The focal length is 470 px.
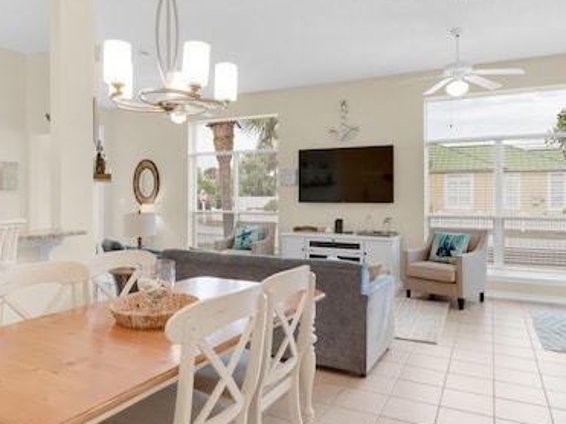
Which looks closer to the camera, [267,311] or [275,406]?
[267,311]

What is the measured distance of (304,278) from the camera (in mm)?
2104

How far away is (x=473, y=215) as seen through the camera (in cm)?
627

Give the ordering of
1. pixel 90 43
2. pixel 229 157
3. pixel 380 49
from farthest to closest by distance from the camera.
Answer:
1. pixel 229 157
2. pixel 380 49
3. pixel 90 43

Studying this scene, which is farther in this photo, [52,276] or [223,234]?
[223,234]

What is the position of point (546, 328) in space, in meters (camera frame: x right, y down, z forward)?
(2.48, 1.09, 4.74)

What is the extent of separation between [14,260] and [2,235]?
171 mm

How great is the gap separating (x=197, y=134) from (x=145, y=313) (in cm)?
641

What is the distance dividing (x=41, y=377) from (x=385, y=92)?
19.6 feet

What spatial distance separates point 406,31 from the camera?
4.70 m

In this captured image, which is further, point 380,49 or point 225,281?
point 380,49

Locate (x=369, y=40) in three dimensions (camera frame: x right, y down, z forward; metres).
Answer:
(0.91, -1.82, 4.98)

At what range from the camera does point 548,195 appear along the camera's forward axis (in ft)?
19.5

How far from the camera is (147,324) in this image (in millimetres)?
1914

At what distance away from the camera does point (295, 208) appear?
285 inches

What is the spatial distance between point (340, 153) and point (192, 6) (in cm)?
340

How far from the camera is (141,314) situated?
1.90m

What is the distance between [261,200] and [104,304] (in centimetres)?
537

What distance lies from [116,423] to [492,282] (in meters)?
5.46

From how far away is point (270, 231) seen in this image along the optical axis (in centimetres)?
721

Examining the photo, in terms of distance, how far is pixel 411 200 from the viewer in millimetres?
6513

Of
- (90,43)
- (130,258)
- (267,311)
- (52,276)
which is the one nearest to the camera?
(267,311)

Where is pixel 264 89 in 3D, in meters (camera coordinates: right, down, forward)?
(-0.29, -1.90, 7.21)
